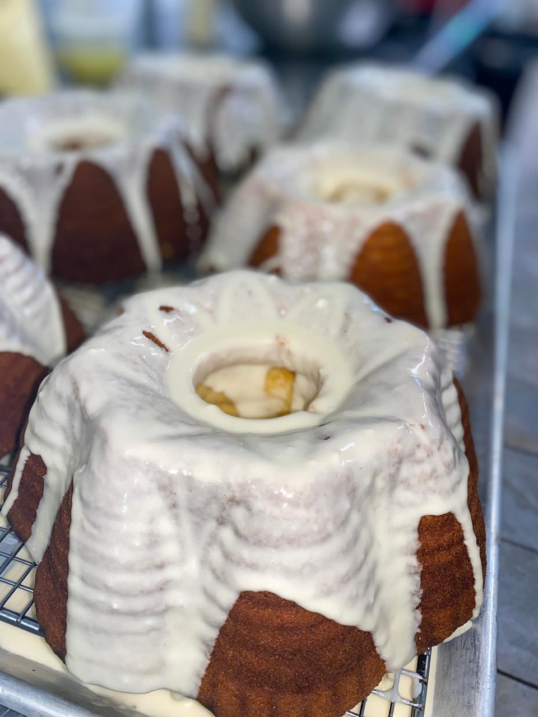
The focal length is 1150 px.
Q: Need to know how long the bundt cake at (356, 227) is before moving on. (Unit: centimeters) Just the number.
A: 24
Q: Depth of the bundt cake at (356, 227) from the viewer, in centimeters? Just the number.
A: 102
